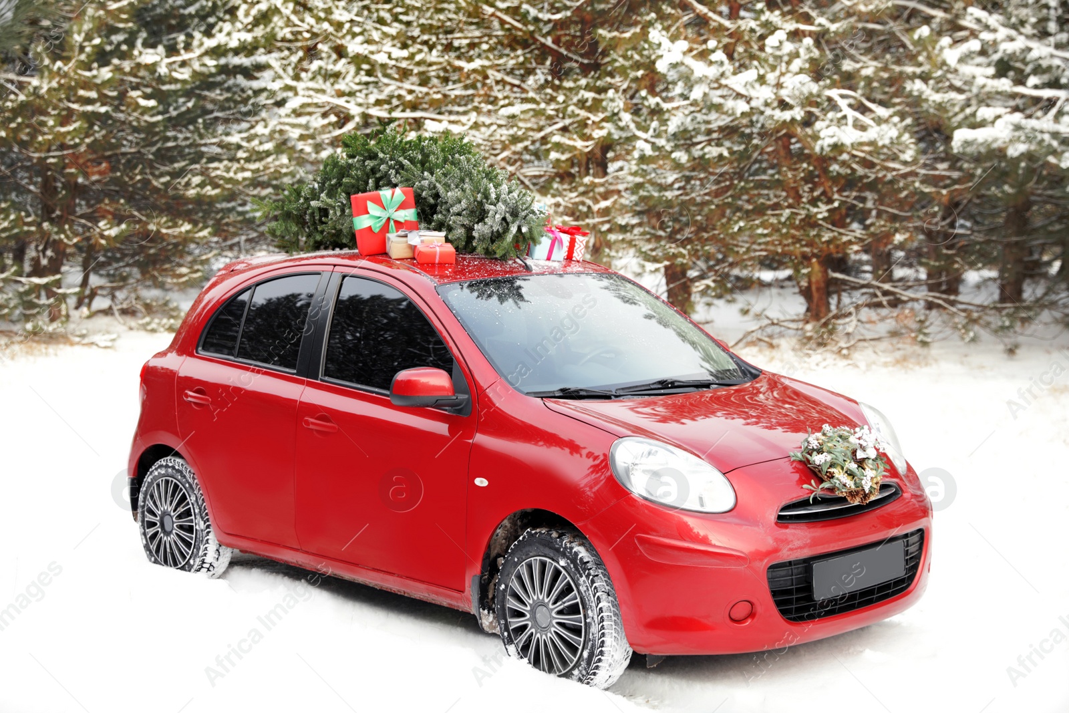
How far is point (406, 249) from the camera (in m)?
5.520
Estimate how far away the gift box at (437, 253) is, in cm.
535.2
